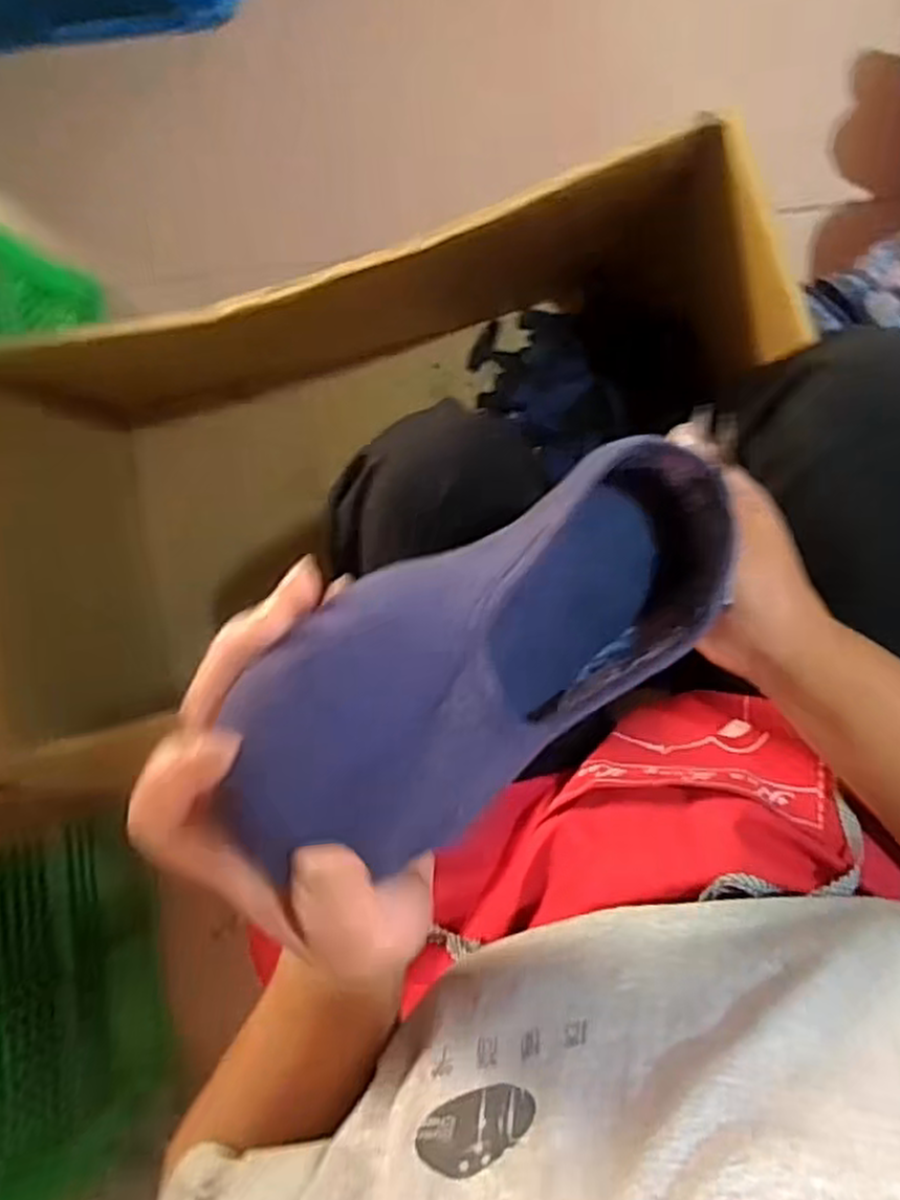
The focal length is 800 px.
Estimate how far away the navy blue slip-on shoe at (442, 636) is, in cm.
31.4
